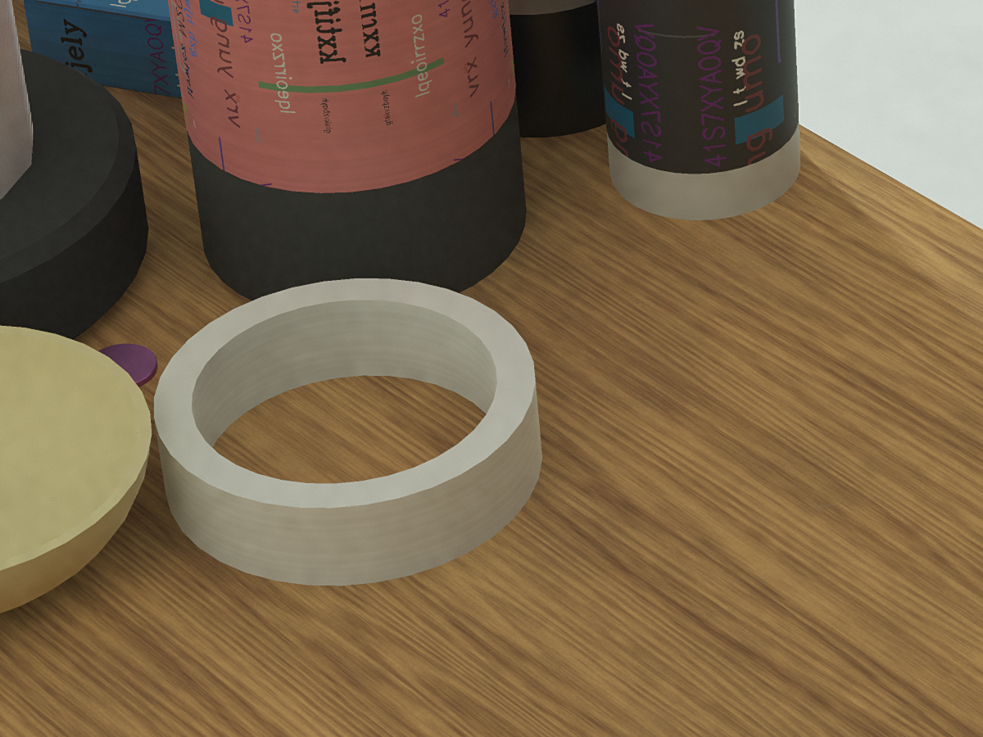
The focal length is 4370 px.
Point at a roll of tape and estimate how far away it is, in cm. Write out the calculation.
Pixel: (353, 513)
Edge pixels: (159, 449), (538, 414)
Size in the image = sqrt((538 - 159)^2 + (449 - 414)^2) = 381 px
Physical size: about 9.3 cm
Depth = focal length * physical size / size in the image = 4370 * 9.3 / 381 = 106.7 cm
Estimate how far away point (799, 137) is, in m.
1.200
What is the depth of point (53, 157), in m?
1.157
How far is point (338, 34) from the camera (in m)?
1.096
